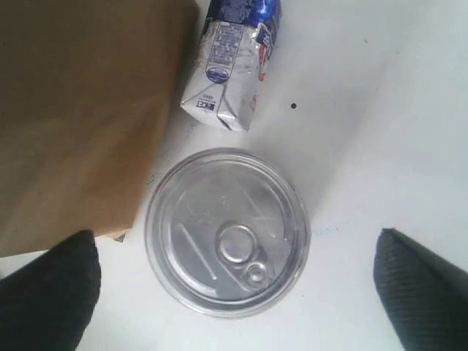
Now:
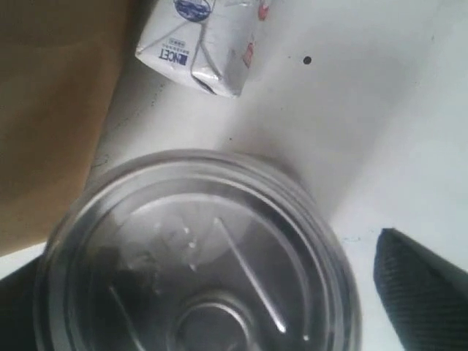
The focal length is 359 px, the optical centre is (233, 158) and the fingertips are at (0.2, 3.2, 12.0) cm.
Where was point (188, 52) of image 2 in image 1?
[215, 102]
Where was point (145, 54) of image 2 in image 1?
[187, 104]
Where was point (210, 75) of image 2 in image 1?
[229, 116]
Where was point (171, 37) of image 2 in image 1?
[204, 93]
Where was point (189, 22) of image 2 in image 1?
[215, 83]
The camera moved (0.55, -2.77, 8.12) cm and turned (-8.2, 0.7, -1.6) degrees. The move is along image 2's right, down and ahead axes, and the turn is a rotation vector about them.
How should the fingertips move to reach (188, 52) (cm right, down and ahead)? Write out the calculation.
In image 1: (215, 102)
Lens distortion: small
With the camera's turn undone = (215, 102) rotated by (8.2, -0.7, 1.6) degrees = (212, 47)
Parallax in x = 212 − 188 = 24 px
Pixels from centre = 212 − 233 = -21 px
Depth = (focal length × move right − pixels from centre × move ahead) ÷ parallax = (359 × 0.55 − (-21) × 8.12) ÷ 24 = (197.45 − (-170.52)) ÷ 24 = 367.97 ÷ 24 = 15.3 cm
Right of the camera = (x − centre x) × depth ÷ focal length = (188 − 233) × 15.3 ÷ 359 = -1.9 cm
Down from the camera = (y − centre y) × depth ÷ focal length = (52 − 158) × 15.3 ÷ 359 = -4.5 cm
From the fingertips = (right, down, depth) − fingertips = (-1.9, -4.5, 15.3) − (0.2, 3.2, 12.0) = (-2.1, -7.7, 3.3) cm
Between the fingers? no
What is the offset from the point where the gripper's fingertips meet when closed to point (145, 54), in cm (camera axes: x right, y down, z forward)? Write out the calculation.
In image 1: (187, 104)
Lens distortion: small
With the camera's turn undone = (187, 104) rotated by (8.2, -0.7, 1.6) degrees = (183, 48)
Parallax in x = 183 − 145 = 38 px
Pixels from centre = 183 − 233 = -50 px
Depth = (focal length × move right − pixels from centre × move ahead) ÷ parallax = (359 × 0.55 − (-50) × 8.12) ÷ 38 = (197.45 − (-406)) ÷ 38 = 603.45 ÷ 38 = 15.9 cm
Right of the camera = (x − centre x) × depth ÷ focal length = (145 − 233) × 15.9 ÷ 359 = -3.9 cm
Down from the camera = (y − centre y) × depth ÷ focal length = (54 − 158) × 15.9 ÷ 359 = -4.6 cm
From the fingertips = (right, down, depth) − fingertips = (-3.9, -4.6, 15.9) − (0.2, 3.2, 12.0) = (-4.1, -7.8, 3.9) cm
Between the fingers? no
